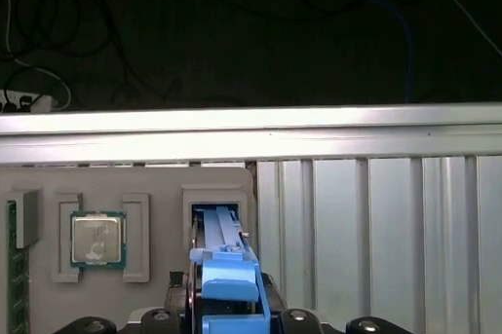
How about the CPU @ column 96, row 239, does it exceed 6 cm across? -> no
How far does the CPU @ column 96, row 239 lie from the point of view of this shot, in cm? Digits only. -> 25.9
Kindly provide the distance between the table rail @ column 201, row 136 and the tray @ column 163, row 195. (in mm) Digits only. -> 50
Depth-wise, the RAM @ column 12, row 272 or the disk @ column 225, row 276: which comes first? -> disk
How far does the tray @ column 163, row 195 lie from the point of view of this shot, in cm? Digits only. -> 27.1
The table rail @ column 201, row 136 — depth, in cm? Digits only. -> 28.0
